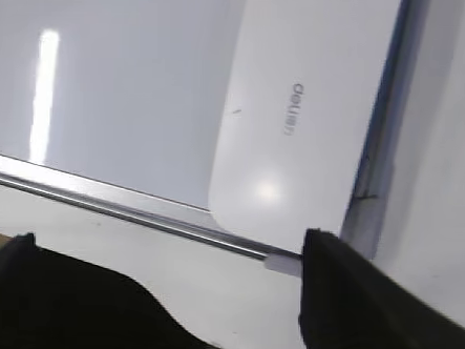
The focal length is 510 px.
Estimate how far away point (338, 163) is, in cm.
22.3
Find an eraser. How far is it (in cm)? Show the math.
Position in the image: (301, 102)
Endpoints: (230, 79), (372, 114)
Span in pixels = √((372 - 230)² + (114 - 79)²) = 146 px
Real span ≈ 6.2 cm
Depth = focal length · real span / span in pixels = 510 · 6.2 / 146 = 21.7 cm
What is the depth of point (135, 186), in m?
0.292
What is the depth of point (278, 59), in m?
0.225
